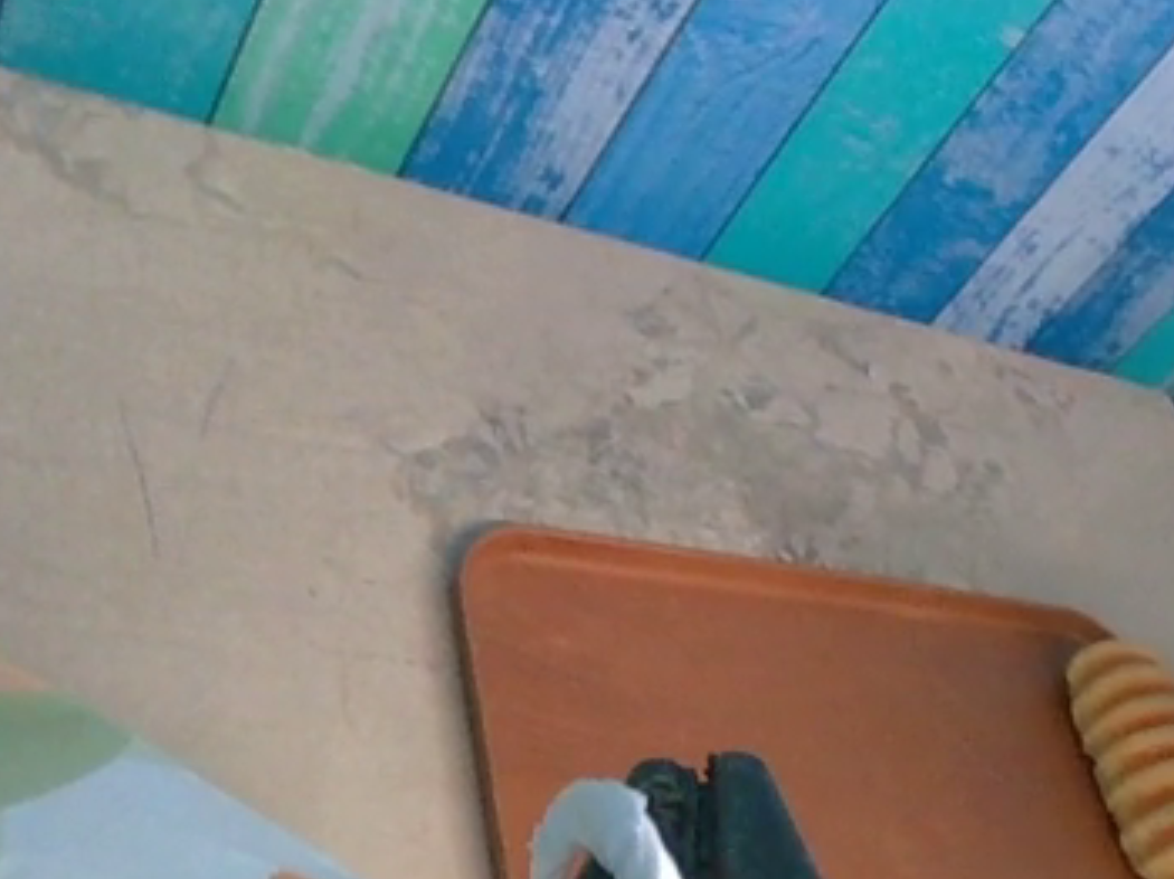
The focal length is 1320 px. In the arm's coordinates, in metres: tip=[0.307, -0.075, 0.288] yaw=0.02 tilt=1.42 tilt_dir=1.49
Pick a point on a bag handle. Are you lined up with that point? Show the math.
Bag handle: at (605, 860)
Going straight down, the gripper lands: below the picture
Error right in the picture: about -0.013 m
Error up in the picture: about -0.013 m, after correcting for the viewing angle (in raw pixels, the point is above the landing spot)
Picture right, in the arm's axes = (cos(yaw), sin(yaw)) = (cos(0.02), sin(0.02)) = (1.000, 0.020)
Picture up, in the arm's axes = (-sin(yaw), cos(yaw)) = (-0.020, 1.000)
Move = error right * picture right + error up * picture up = -0.013 * (1.000, 0.020) + (-0.013) * (-0.020, 1.000) = (-0.013, -0.013) m
New position = tip + move = (0.307, -0.075) + (-0.013, -0.013) = (0.294, -0.088) m
Distance to move = sqrt((-0.013)^2 + (-0.013)^2) = 0.018 m
Lined up (within 0.02 m)? 0.018 < 0.02, so yes
